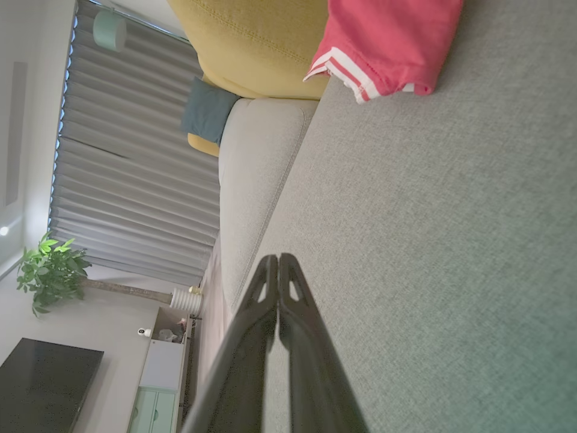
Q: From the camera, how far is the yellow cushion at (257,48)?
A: 0.5 meters
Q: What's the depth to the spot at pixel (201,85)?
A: 2.6 meters
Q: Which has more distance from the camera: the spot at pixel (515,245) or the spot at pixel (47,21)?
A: the spot at pixel (47,21)
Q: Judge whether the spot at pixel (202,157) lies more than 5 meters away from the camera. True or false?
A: false
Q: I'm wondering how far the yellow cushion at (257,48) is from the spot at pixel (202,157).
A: 3.4 meters
